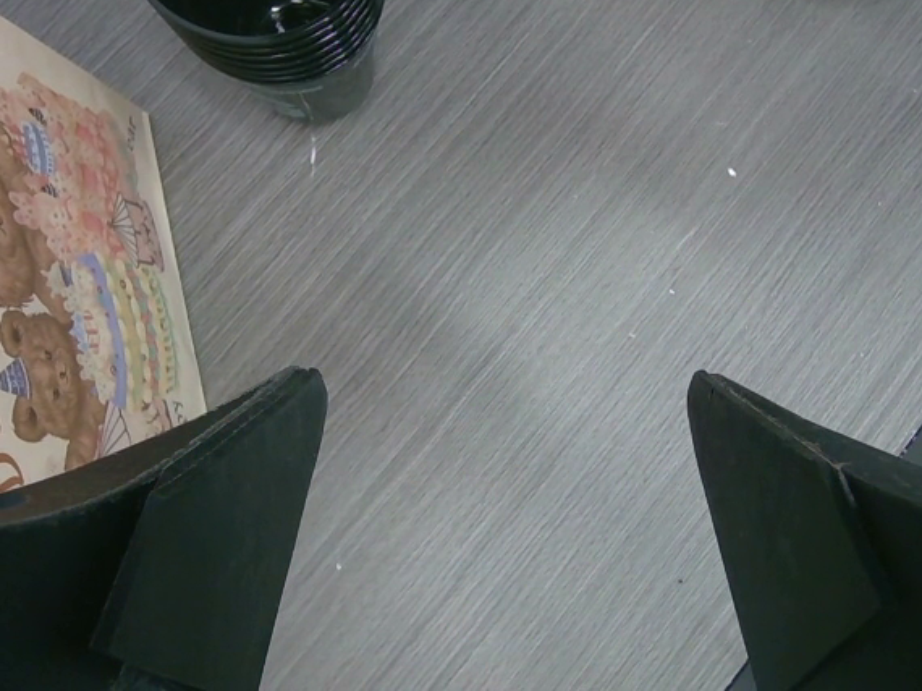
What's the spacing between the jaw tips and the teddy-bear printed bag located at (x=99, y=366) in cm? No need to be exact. 18 cm
